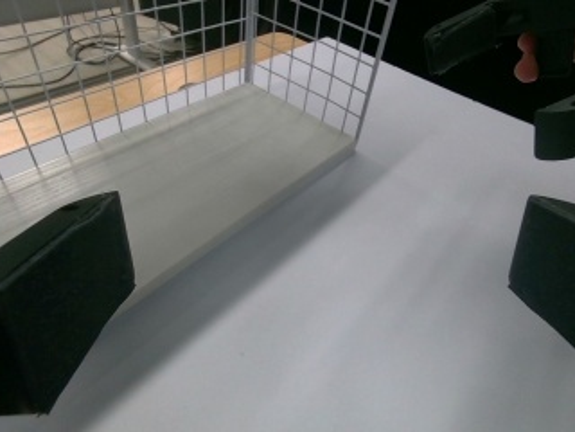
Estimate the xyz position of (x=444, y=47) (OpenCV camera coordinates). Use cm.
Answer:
(9.0, -9.6, 21.9)

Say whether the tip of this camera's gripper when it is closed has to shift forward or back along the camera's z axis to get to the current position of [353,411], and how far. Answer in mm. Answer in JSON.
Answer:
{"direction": "forward", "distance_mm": 106}

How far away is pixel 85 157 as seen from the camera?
1.065ft

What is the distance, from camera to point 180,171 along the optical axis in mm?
324

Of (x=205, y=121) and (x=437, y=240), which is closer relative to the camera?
(x=437, y=240)

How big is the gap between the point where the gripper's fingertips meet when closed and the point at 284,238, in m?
0.195

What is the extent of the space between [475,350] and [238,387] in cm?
15.5

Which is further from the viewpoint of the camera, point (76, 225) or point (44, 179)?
point (44, 179)

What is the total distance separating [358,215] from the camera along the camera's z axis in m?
0.333

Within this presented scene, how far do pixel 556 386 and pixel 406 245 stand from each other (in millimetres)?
133

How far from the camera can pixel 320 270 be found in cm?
28.7

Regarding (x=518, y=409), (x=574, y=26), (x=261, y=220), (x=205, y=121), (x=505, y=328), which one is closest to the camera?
(x=574, y=26)

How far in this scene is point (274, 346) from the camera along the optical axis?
24.0cm

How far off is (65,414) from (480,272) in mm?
289

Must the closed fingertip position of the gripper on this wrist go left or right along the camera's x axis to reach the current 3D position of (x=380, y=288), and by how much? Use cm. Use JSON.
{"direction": "right", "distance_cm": 5.5}

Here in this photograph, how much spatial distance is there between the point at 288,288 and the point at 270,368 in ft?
0.192

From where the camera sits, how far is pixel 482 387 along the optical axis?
9.22 inches

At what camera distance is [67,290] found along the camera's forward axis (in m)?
0.069

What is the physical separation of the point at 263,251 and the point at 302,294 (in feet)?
0.152

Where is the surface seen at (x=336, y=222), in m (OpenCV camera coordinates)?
(0.041, 0.005, 0.325)

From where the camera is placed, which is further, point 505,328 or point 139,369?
point 505,328

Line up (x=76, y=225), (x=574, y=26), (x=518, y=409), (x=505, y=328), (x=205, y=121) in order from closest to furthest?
1. (x=76, y=225)
2. (x=574, y=26)
3. (x=518, y=409)
4. (x=505, y=328)
5. (x=205, y=121)

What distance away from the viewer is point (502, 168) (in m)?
0.408

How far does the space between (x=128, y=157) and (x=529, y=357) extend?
0.336 metres

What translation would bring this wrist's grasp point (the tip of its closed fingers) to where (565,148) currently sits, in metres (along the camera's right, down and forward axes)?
(0.090, -0.027, 0.028)

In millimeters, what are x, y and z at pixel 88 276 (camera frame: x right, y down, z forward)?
(-38, 12, 75)

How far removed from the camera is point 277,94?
0.460 meters
